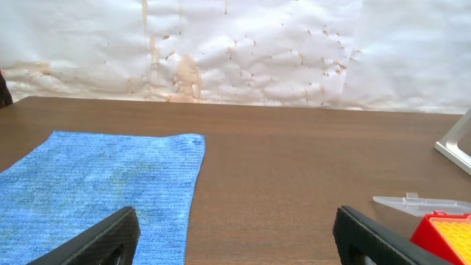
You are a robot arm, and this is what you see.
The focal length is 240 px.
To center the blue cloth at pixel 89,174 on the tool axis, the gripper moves 232mm left and 146mm down.
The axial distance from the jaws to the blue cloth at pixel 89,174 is 215mm.
